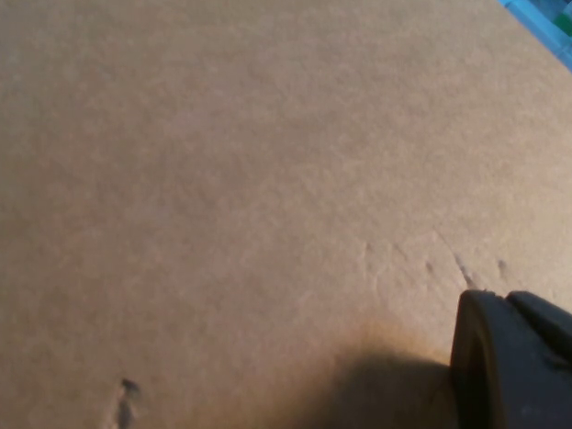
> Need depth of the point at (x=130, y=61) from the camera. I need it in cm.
About 15.3 cm.
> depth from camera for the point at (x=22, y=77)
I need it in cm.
13.5 cm from the camera.
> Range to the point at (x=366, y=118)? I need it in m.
It's about 0.178 m away.
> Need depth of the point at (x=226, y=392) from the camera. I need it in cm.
Approximately 10.9 cm.
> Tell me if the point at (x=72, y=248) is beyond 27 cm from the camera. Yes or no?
No
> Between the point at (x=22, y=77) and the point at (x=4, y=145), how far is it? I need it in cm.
It comes to 2.2 cm.
